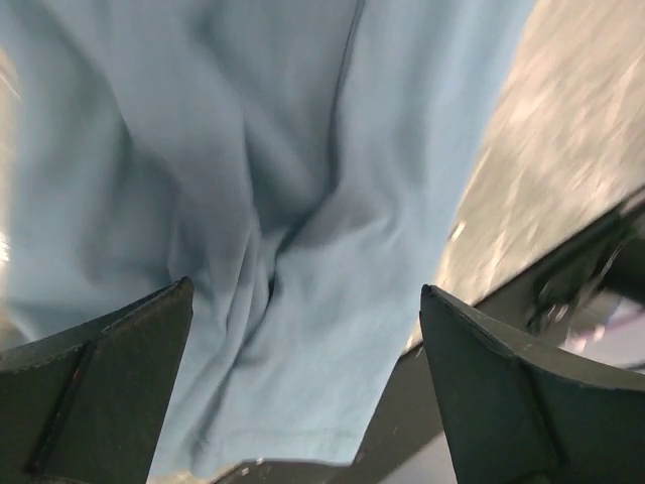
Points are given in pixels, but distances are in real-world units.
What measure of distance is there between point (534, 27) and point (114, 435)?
26.6 centimetres

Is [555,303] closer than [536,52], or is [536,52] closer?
[536,52]

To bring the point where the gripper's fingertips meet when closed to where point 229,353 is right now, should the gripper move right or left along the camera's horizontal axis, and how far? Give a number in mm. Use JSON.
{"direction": "left", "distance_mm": 37}

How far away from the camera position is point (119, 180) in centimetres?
14.2

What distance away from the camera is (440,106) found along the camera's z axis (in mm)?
203

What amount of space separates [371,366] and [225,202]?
151 mm

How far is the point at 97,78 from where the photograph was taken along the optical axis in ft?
0.417

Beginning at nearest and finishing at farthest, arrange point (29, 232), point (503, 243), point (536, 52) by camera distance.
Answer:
point (29, 232), point (536, 52), point (503, 243)

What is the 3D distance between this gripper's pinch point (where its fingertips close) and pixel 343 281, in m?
0.060

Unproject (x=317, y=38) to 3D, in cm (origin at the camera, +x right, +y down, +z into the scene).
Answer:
(-0.1, -8.4, 16.1)

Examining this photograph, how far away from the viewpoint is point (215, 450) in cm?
21.2

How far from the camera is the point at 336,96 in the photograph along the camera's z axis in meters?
0.174

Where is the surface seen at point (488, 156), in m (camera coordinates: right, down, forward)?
(0.102, -0.054, 0.240)

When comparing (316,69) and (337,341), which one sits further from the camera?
(337,341)

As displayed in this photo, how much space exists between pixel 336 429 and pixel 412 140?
0.616 feet

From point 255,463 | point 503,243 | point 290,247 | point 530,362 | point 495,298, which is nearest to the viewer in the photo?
point 530,362

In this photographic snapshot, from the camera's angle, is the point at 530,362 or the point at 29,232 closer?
the point at 530,362

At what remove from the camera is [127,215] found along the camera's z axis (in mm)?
147

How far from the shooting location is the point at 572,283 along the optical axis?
339mm

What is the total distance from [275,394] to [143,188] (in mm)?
134

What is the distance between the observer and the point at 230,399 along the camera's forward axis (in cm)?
20.3

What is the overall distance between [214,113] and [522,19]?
17.5cm

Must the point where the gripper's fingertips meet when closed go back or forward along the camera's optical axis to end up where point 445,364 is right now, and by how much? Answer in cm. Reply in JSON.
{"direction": "back", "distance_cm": 3.2}

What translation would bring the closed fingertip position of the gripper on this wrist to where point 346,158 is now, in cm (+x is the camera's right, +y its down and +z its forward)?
(1.8, -5.8, 3.5)

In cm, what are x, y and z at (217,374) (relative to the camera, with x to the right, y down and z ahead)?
(-5.0, 6.2, 18.8)

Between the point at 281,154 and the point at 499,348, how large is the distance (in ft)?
0.383

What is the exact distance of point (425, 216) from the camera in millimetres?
225
